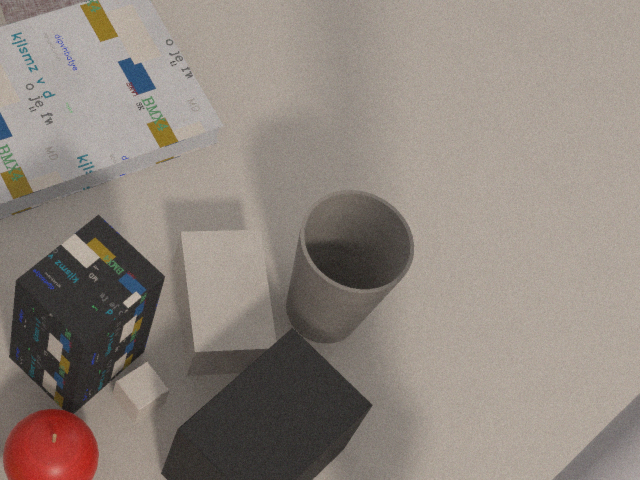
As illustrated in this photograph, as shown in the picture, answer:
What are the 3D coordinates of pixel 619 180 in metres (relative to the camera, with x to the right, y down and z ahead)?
(0.263, -0.052, 1.271)

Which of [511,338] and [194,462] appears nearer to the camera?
[194,462]

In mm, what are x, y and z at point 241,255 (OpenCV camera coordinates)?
(-60, 12, 1101)

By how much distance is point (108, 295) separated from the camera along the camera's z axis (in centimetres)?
96.8

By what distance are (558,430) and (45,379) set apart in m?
0.400

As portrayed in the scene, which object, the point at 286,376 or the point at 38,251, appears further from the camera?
the point at 38,251

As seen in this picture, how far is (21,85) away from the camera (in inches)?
45.34

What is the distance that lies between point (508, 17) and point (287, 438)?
0.523 m

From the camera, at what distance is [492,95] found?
1.285 meters

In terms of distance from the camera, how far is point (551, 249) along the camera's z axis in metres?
1.219

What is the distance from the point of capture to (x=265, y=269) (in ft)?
3.607

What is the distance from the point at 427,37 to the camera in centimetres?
130.0

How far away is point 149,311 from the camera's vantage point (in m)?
1.018

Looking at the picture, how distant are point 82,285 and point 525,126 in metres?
0.477

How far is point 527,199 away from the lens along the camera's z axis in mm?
1239

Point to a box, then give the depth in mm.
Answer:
(83,314), 958 mm

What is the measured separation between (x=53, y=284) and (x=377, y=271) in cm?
26.5

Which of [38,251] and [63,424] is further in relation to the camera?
[38,251]
